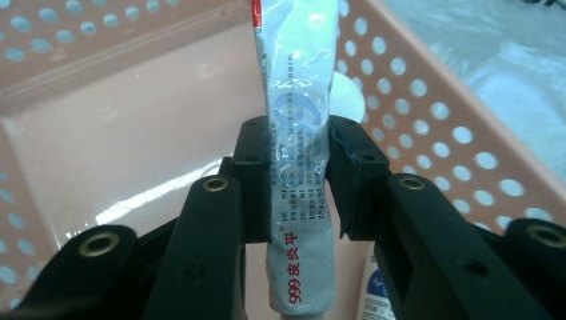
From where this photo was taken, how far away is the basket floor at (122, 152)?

18.4 centimetres or so.

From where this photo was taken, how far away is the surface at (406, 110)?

15.3 centimetres or so.

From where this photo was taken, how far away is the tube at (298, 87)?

9.3 centimetres or so.

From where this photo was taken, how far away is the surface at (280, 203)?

9.2 centimetres or so.

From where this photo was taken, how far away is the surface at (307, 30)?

9.2 centimetres or so.

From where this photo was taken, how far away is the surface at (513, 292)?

4.6 centimetres or so.

